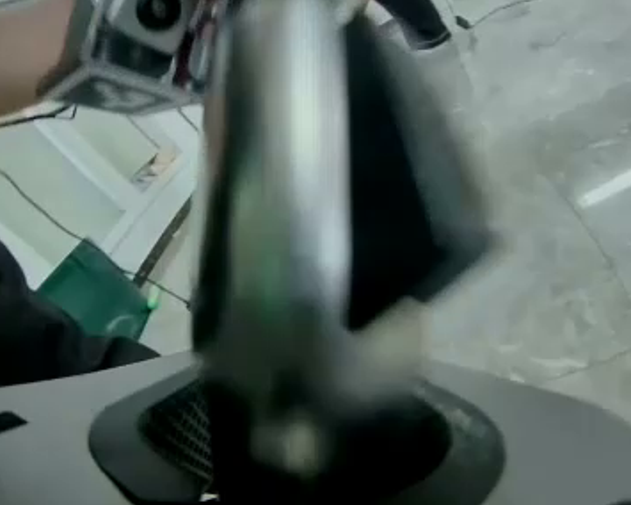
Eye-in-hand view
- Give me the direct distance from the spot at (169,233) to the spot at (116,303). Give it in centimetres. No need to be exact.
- Best guess: 102 centimetres.
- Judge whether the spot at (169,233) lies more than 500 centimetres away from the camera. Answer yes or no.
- no
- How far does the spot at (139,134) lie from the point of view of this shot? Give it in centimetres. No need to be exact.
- I'd say 206 centimetres.
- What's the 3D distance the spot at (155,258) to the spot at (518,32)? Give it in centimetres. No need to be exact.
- Around 279 centimetres, point to point.
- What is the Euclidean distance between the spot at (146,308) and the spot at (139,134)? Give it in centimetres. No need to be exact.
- I get 173 centimetres.
